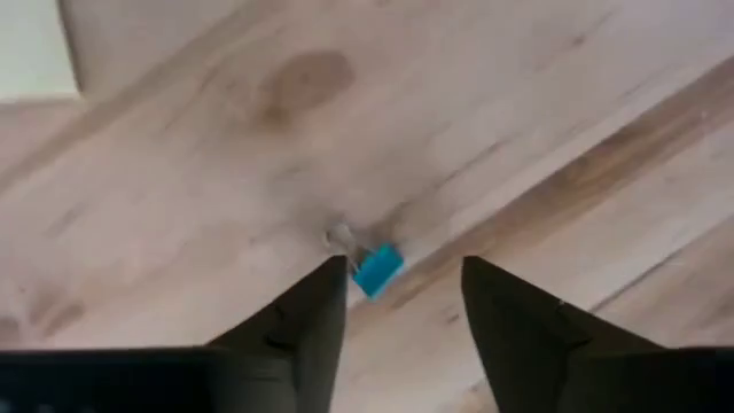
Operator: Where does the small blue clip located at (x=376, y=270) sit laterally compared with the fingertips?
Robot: left: 0.010 m
